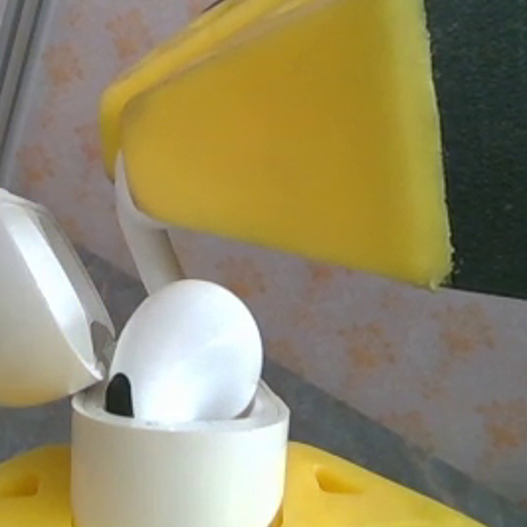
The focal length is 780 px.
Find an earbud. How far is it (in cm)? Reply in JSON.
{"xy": [187, 349], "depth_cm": 7.4}
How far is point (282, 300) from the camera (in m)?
0.792
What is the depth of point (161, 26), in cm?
80.3
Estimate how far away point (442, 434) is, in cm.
73.4
